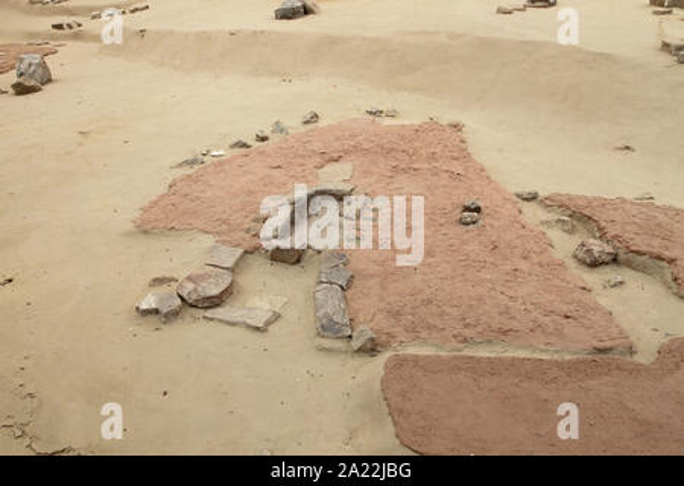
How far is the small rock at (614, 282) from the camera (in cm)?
385.3
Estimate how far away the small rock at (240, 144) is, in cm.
646.9
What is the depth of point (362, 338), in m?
3.373
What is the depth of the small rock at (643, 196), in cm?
491.2
